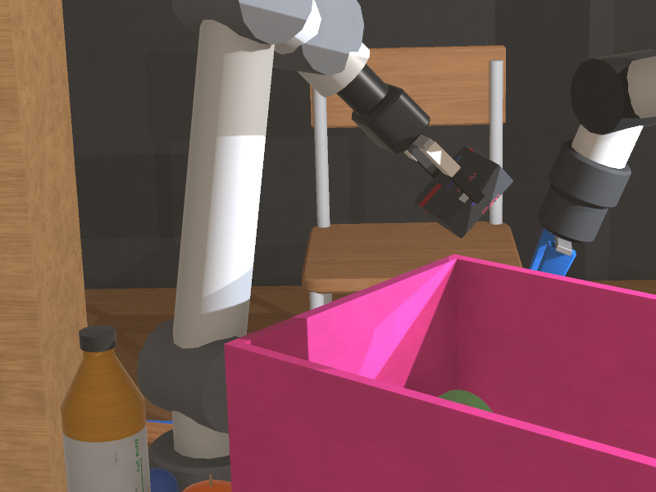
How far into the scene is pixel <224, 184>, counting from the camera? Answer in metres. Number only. 1.33
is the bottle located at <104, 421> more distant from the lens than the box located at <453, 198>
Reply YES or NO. NO.
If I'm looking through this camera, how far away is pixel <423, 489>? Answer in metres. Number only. 1.03
